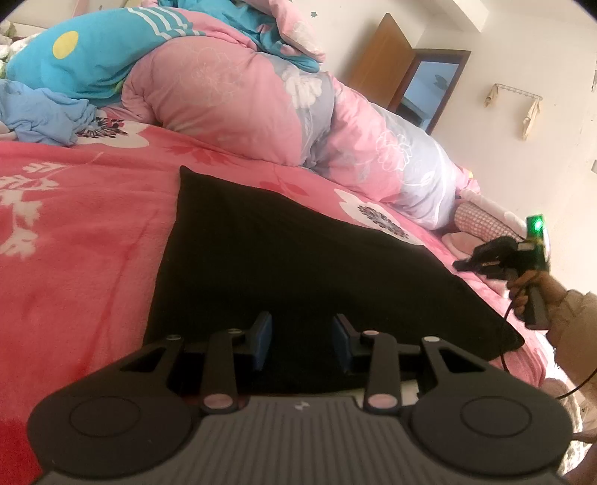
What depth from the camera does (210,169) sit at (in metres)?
0.393

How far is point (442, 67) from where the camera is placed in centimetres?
211.1

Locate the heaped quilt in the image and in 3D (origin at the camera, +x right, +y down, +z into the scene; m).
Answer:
(231,97), at (-0.125, -0.291, 0.441)

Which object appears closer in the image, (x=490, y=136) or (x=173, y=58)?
(x=173, y=58)

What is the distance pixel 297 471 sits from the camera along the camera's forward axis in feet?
0.133

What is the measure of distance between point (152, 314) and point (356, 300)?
0.155 m

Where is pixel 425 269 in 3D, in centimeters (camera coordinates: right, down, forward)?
(19.6, 2.1, 40.3)

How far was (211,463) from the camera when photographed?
0.041 m

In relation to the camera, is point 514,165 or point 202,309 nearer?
point 202,309

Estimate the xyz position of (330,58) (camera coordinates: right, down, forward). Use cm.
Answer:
(29.8, -194.4, 222.7)

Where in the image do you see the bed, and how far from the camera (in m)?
(86, 231), 0.139 m

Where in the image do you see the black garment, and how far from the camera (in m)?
(284,261), 0.222 m

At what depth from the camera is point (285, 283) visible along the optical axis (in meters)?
0.195

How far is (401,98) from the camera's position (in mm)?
2583

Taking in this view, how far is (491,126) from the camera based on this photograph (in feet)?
5.080

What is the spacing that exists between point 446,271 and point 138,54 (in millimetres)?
678

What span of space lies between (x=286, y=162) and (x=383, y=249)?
12.83 inches

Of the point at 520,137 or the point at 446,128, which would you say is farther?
the point at 446,128

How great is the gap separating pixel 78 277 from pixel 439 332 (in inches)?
11.29

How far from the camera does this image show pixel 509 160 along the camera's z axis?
1429 mm
